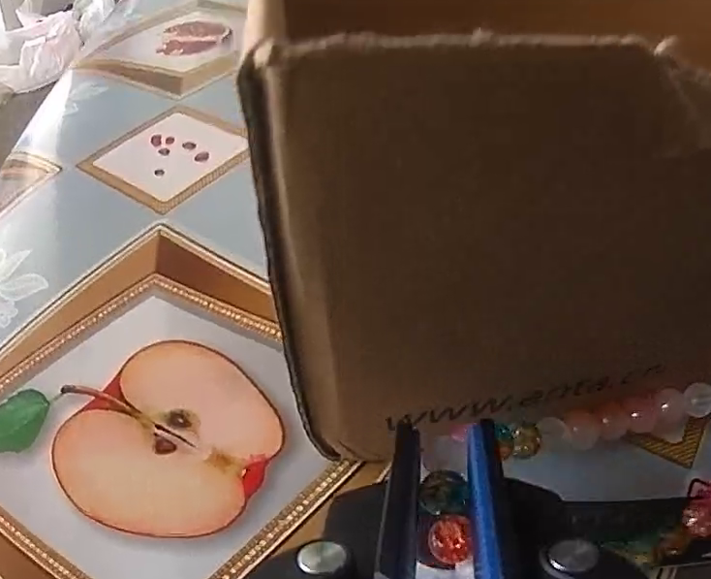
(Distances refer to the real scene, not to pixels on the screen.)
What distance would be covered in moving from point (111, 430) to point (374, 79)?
0.138m

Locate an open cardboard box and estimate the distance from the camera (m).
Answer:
(588, 229), 0.104 m

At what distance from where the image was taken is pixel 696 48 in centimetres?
30.7

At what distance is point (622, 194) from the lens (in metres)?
0.098

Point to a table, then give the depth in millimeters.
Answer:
(95, 248), 224 millimeters

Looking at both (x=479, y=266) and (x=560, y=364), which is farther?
(x=560, y=364)

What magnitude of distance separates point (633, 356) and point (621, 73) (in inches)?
3.31

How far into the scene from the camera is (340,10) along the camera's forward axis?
27.7 cm

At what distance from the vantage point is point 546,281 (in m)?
0.113

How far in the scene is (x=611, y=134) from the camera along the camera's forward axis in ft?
0.288

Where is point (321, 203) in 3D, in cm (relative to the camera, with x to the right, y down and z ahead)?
(-0.6, -1.3, 9.3)

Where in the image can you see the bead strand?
(443,520)

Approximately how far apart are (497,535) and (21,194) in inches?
10.41

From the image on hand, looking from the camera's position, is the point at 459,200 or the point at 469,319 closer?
the point at 459,200

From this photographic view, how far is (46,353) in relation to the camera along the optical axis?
187mm

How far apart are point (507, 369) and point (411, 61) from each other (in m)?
0.081

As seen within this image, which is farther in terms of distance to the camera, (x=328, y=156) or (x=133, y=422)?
(x=133, y=422)

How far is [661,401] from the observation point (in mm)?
156

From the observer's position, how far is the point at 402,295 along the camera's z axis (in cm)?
11.1

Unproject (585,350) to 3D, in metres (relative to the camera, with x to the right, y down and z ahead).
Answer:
(0.054, 0.015, 0.133)
